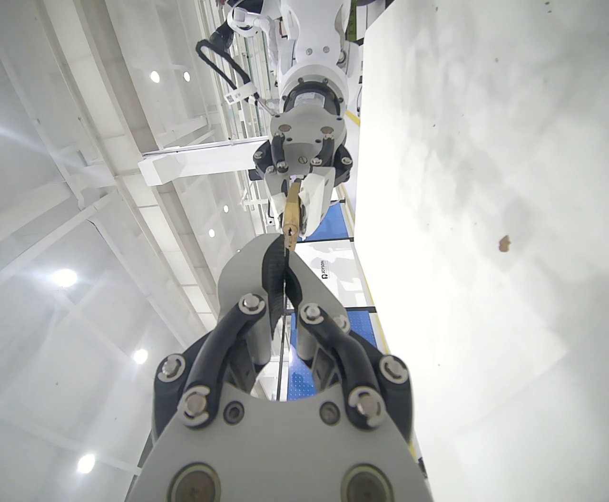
The Euclidean distance from point (495, 474) to the key at (286, 260) measures 26.7 centimeters.
Between point (139, 244) and the key at (286, 260), the one that lies farther from the camera is point (139, 244).
In camera coordinates, the padlock at (291, 213) has a depth of 16.0 centimeters.
In this photo, of point (504, 25) and point (495, 474), the more distant one is point (495, 474).
The range from the camera to point (474, 167) is 20.2 centimeters.
Straight-line distance, the padlock at (291, 213) to point (366, 192): 51.0 centimeters.
The range from the camera to point (377, 217) is 52.4 centimeters.
Out of point (195, 250) and point (366, 192), the one further from the camera is point (195, 250).
